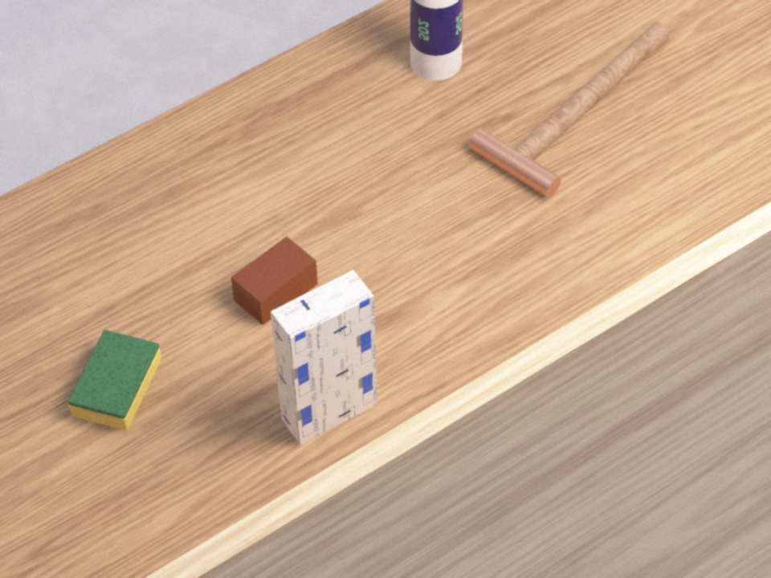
Input: camera to the hammer at (564, 117) distance pls
I need it in metres.
Output: 2.21
Input: Give me the depth of the sponge at (115, 380). I need it in metres.
Output: 1.99
Input: If I'm looking through this camera, how far away is the block at (274, 279)? I need it in metres.
Output: 2.05
Input: So how far is the block at (274, 279) from the point at (359, 95)? I need it in metres.
Output: 0.31
Input: how far between the sponge at (115, 380) and the box at (325, 356)
I need it in metres.
Output: 0.24
Input: dist the point at (27, 51) to the hammer at (564, 117)? I need it in metres.
Output: 1.62
Input: How far away from the viewer does the box at (325, 356) sit? I need it in metres.
Output: 1.88
